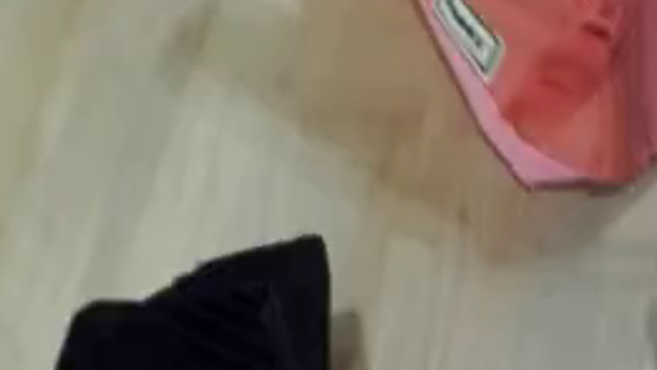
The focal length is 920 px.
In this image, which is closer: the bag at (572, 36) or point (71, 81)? bag at (572, 36)
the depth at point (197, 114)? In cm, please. 35.0
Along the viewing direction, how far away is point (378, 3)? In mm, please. 355
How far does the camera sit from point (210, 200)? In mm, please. 337
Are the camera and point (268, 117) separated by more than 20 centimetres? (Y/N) Y
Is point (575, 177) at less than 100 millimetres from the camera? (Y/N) N
